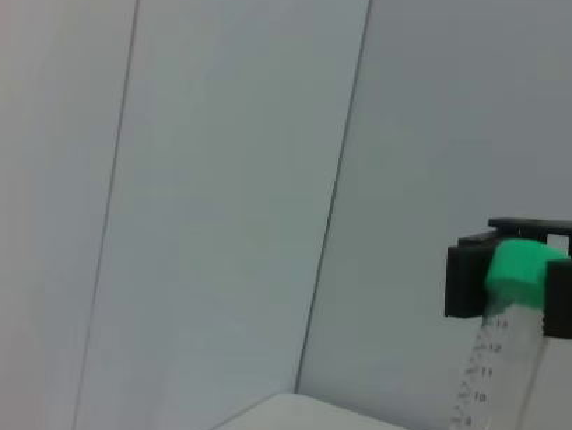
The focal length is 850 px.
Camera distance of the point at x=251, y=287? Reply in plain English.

The estimated depth of the point at x=251, y=287 from the camera is 72.6 cm.

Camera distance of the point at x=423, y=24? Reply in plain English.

The estimated depth of the point at x=423, y=24 from the camera is 81.4 cm.

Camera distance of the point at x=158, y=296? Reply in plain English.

The estimated depth of the point at x=158, y=296 from the camera is 58.9 cm.

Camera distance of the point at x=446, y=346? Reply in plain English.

The estimated depth of the point at x=446, y=346 from the camera is 82.6 cm.

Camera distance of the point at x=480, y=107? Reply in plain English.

The estimated depth of the point at x=480, y=107 from the camera is 79.9 cm.

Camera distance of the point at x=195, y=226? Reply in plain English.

The estimated depth of the point at x=195, y=226 from the camera is 61.1 cm.

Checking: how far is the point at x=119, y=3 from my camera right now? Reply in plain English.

From the look of it, the point at x=119, y=3 is 47.6 cm from the camera.

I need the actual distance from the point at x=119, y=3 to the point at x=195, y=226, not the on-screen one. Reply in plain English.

The estimated distance from the point at x=195, y=226 to the point at x=119, y=3 is 18.6 cm.

